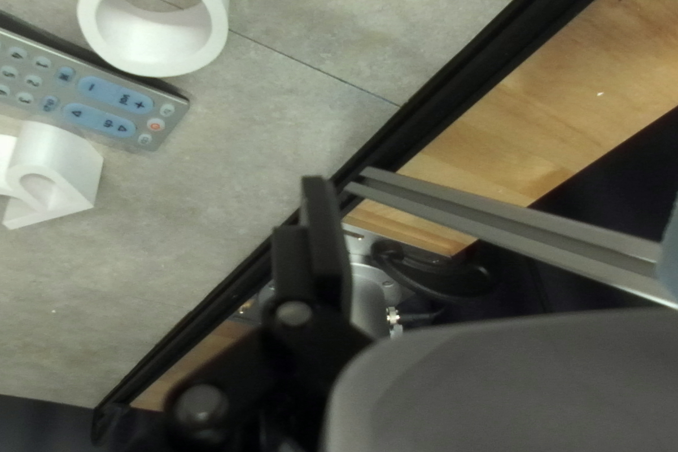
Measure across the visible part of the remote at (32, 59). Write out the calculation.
Real size ≈ 4.3 cm
Opposite edges: (16, 106), (42, 30)
Apparent size = √((42 - 16)² + (106 - 30)²) = 80 px
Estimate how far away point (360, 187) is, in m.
0.385
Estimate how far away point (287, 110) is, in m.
0.371
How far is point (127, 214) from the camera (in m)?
0.452
